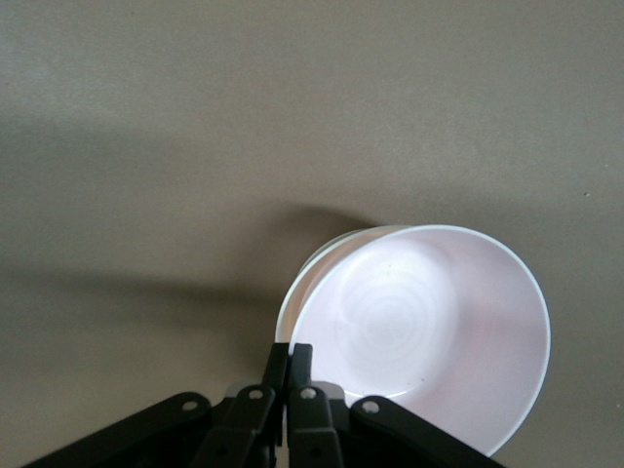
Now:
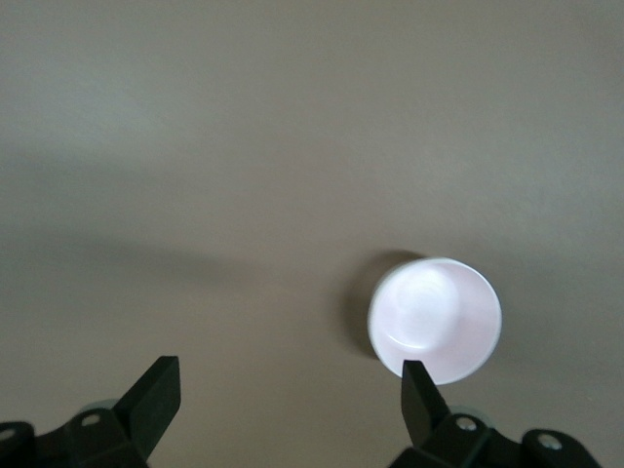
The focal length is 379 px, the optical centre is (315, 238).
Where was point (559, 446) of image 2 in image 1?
on the gripper
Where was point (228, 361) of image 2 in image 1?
[53, 403]
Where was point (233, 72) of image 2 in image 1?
out of view
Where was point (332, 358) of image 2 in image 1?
hidden
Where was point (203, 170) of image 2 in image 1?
out of view
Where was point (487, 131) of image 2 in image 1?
out of view
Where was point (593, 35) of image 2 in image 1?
out of view
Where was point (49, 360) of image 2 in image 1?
out of view
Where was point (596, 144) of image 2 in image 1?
out of view
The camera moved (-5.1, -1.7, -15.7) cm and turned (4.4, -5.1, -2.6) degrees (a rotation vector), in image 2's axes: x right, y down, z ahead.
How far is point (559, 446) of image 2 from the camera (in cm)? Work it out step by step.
In image 1: it moves with the camera, so can't triangulate
Depth ≈ 9.4 cm
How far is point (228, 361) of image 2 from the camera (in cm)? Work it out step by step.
In image 1: (53, 403)
Lens distortion: small
Corrected for the turn = (53, 403) rotated by (-4.4, 5.1, 2.6) degrees = (85, 417)
Parallax in x = 85 − 228 = -143 px
Pixels from centre = 85 − 315 = -230 px
Depth = (focal length × move right − pixels from centre × move ahead) / parallax = (379 × (-5.1) − (-230) × (-15.7)) / (-143) = (-1932.9 − 3611) / (-143) = -5543.9 / (-143) = 38.8 cm
